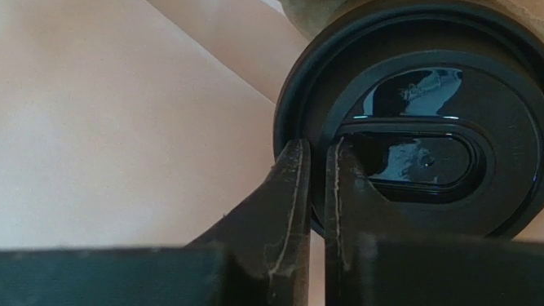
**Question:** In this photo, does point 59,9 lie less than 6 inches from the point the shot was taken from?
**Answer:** no

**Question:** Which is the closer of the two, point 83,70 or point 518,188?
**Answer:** point 518,188

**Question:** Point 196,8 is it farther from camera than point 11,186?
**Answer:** yes

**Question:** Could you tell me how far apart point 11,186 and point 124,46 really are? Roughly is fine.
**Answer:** 3 inches

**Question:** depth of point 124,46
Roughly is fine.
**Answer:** 10 inches

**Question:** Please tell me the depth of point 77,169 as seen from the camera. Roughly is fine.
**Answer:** 9 inches

